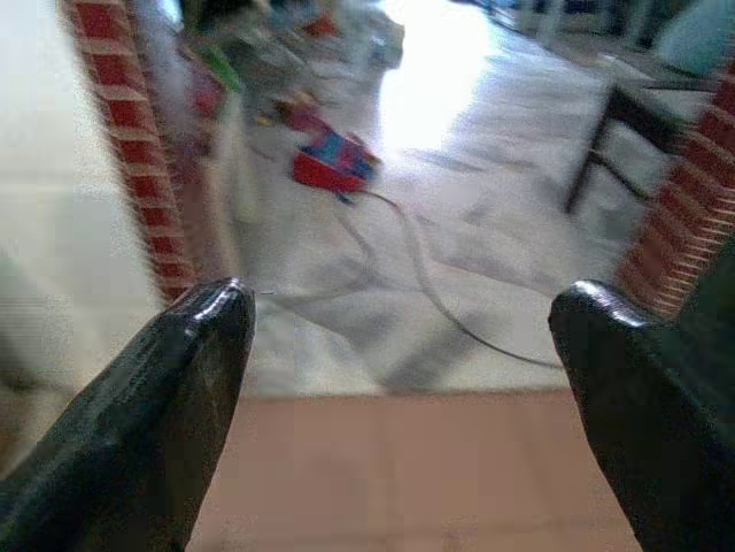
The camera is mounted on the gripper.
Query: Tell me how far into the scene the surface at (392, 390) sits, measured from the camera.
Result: The surface at (392, 390) sits about 931 millimeters away.
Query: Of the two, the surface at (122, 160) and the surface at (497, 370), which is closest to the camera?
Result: the surface at (122, 160)
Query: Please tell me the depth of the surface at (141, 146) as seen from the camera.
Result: It's roughly 594 millimeters from the lens.
